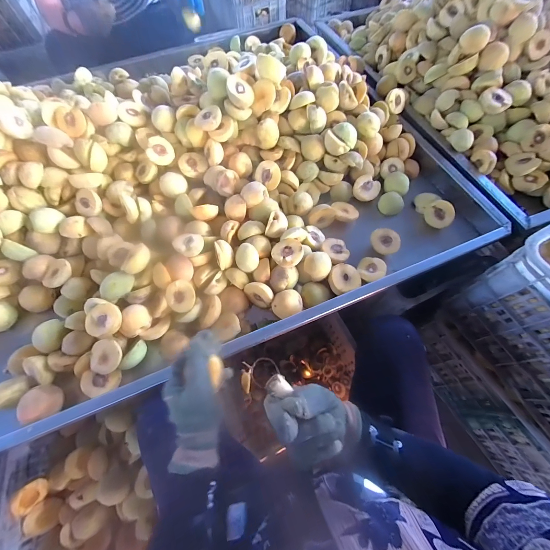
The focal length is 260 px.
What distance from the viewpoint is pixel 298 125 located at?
0.618 metres

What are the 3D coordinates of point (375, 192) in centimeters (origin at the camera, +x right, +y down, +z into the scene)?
(25.4, -20.9, 64.7)

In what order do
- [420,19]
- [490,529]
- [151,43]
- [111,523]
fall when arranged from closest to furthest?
[490,529] < [111,523] < [420,19] < [151,43]

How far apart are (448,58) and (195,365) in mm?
971

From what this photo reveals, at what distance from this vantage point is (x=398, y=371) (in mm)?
455

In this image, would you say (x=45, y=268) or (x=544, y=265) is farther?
(x=45, y=268)

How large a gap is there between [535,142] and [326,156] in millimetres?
487

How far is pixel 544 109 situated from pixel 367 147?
409mm

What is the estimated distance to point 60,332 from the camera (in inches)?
19.88

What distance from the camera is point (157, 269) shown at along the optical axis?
0.511 meters

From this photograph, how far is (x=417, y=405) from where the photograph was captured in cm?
43.0

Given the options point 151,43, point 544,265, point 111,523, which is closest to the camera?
point 544,265

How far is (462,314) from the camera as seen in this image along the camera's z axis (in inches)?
24.09

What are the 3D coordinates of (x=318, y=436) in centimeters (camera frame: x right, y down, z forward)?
(4.7, 17.3, 27.5)

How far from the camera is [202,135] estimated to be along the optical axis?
1.917ft

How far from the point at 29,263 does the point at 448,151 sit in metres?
0.996

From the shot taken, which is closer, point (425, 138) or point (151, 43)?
point (425, 138)

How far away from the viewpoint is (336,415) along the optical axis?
0.296m

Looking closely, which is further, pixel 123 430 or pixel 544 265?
pixel 123 430

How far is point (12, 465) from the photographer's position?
1.800 ft

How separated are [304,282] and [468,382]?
1.715ft

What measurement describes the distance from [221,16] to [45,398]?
2268 mm

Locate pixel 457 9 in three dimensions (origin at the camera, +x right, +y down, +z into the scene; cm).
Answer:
(48.7, -70.6, 68.5)
